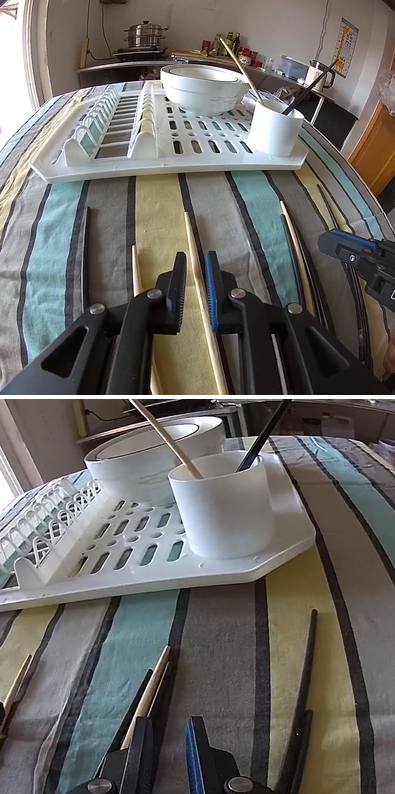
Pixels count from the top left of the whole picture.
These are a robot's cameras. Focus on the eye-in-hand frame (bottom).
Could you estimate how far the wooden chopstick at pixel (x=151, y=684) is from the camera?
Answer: 6.1 in.
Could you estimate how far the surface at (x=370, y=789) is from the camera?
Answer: 3.8 in.
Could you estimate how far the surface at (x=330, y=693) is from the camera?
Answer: 5.3 in.
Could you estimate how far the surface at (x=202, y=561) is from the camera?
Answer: 8.3 in.
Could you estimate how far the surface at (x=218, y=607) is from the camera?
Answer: 7.6 in.
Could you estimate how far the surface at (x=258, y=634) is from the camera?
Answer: 6.7 in.
